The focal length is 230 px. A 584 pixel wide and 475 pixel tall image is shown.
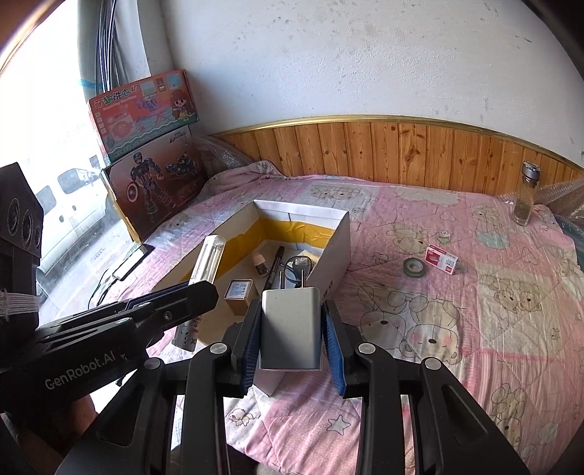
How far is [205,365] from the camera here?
0.067 meters

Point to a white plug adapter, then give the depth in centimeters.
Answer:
(292, 325), 10.4 centimeters

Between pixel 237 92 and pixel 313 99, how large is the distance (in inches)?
12.79

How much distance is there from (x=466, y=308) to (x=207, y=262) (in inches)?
15.92

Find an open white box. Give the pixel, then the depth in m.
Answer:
[336, 234], 0.348 m

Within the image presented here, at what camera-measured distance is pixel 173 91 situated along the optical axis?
708mm

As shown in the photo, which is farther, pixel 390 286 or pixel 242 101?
pixel 242 101

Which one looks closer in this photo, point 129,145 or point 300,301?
point 300,301

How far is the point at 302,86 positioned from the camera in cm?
61.5

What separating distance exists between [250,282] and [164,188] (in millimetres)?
671

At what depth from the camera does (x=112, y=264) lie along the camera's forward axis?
0.659 metres

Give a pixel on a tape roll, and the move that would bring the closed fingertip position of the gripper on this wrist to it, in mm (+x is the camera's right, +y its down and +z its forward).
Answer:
(415, 268), offset (242, 3, 264)

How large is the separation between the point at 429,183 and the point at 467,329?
534 mm

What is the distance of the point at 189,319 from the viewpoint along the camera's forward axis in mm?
112

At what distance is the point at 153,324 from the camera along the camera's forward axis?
0.085 m

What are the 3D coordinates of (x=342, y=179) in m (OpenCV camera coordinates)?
(0.182, -0.242, 0.762)

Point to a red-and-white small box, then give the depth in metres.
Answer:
[442,258], 0.365 metres

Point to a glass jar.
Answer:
[526, 197]

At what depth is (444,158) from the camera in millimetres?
552

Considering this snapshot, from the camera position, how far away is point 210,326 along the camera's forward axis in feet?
1.276

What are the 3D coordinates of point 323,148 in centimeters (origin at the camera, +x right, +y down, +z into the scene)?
(11.1, -35.4, 73.8)

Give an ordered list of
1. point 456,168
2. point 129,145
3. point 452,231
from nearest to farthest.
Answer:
point 452,231, point 456,168, point 129,145

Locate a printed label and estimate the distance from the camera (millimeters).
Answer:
(241,288), 385 millimeters
